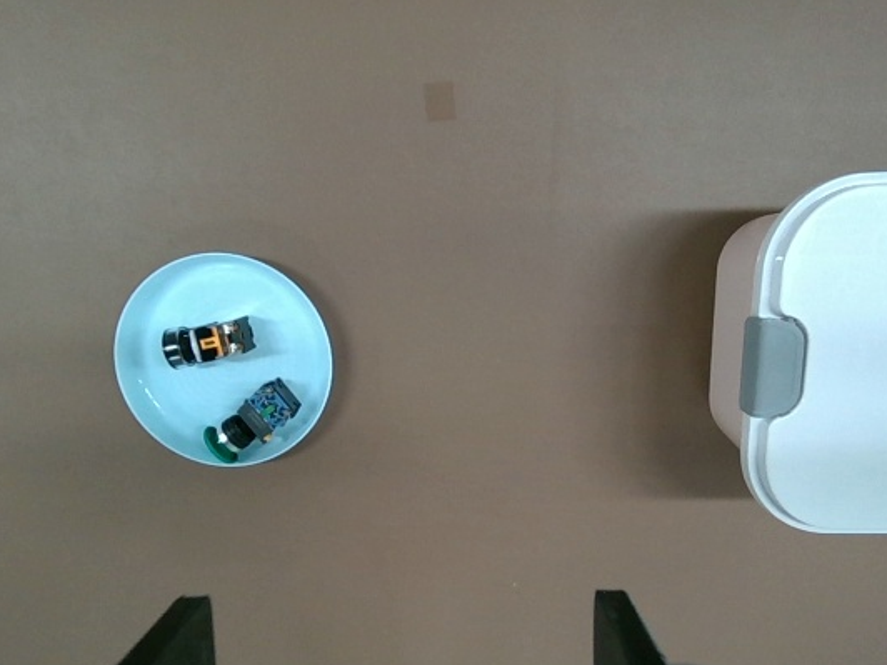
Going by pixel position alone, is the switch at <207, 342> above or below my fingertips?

above

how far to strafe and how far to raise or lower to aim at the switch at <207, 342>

left: 0.186 m, then up: 0.045 m

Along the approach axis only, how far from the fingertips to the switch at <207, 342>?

0.365 m

